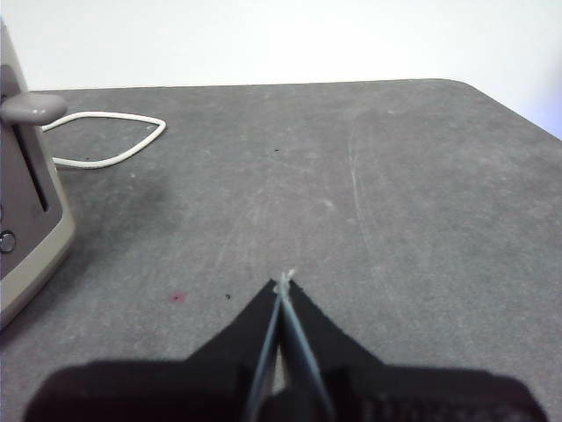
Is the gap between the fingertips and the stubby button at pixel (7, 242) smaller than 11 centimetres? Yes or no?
No

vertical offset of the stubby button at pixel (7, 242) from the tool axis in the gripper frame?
Down 3.2 centimetres

